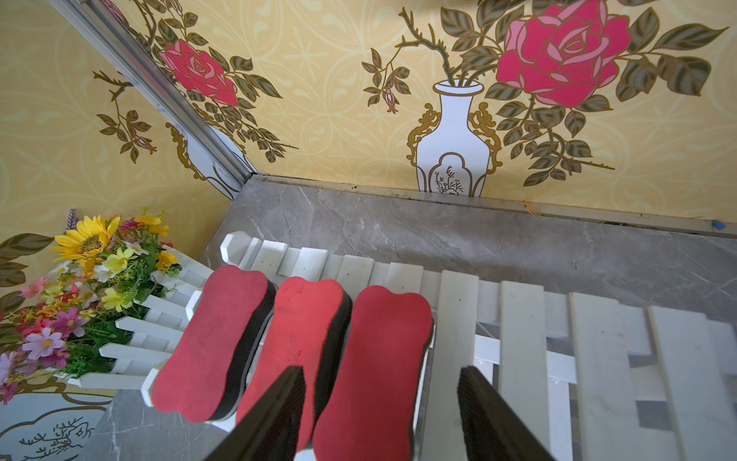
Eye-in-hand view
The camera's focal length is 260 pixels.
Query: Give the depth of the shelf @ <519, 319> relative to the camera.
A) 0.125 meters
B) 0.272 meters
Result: A)
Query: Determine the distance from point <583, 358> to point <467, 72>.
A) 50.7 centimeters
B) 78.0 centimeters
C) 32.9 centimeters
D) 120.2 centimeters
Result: C)
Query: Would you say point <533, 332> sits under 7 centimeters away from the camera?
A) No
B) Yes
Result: A)
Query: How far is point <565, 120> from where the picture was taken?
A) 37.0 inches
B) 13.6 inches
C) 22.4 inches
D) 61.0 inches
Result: B)
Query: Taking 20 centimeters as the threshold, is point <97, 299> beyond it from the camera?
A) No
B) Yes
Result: B)
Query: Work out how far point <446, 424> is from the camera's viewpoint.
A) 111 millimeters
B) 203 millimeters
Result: A)
